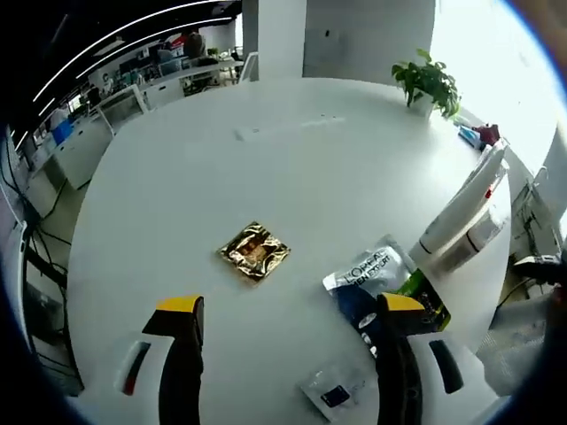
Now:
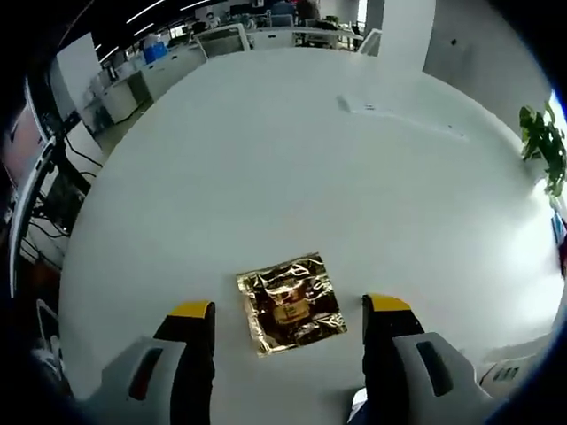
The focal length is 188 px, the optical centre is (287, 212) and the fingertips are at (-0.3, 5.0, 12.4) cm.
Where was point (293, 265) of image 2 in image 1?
[245, 231]
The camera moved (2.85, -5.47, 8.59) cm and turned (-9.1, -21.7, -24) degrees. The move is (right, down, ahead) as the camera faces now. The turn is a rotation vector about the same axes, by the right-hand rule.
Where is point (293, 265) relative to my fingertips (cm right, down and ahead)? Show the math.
In image 1: (245, 231)
Lens distortion: small
Corrected for the turn = (245, 231) rotated by (9.1, 21.7, 24) degrees = (317, 198)
Shift in y = 198 - 265 = -67 px
Pixels from centre = 198 - 212 = -14 px
Depth = (focal length · move down - pixels from centre · move ahead) / shift = (188 · (-5.47) - (-14) · 8.59) / (-67) = (-1028.36 - (-120.26)) / (-67) = -908.1 / (-67) = 13.6 cm
Right of the camera ≈ 0.5 cm
Down from the camera ≈ 4.0 cm
From the fingertips = (right, down, depth) - fingertips = (0.5, 4.0, 13.6) - (-0.3, 5.0, 12.4) = (0.8, -1.0, 1.2) cm
Between the fingers? maybe
